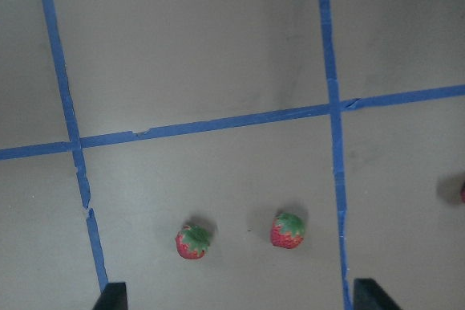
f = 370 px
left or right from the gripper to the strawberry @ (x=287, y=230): right
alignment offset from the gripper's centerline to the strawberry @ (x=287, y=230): right: 6 centimetres, then down: 3 centimetres
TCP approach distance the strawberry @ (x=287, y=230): 18 centimetres
